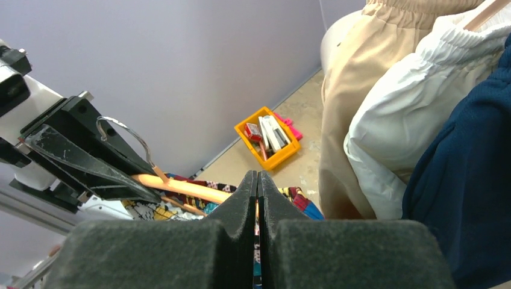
**Question:** Which way should the wrist camera pan, left or right, to push the navy garment seen at 457,200 out of the image soonest?
a) left
b) right
**Answer:** a)

**Question:** Turning the photo upside down by flipping it top to bottom, on which side would the navy garment seen at 457,200 appear, left or right?
a) right
b) left
**Answer:** a)

